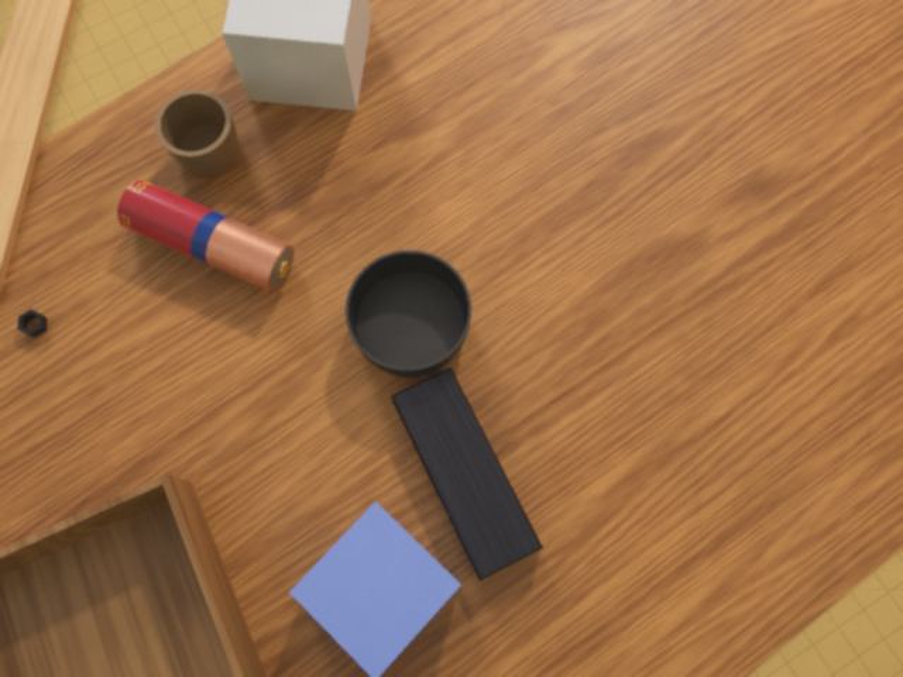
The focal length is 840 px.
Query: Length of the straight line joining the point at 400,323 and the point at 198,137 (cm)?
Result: 12.4 centimeters.
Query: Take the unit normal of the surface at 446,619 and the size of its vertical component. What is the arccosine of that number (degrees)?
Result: 0 degrees.
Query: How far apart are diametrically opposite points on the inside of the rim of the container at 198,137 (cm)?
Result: 2.7 centimeters.
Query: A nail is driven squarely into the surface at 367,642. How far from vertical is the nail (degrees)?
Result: 0 degrees.
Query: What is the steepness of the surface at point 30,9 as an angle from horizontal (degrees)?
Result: 0 degrees.
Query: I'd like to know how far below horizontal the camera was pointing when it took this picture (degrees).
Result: 74 degrees.
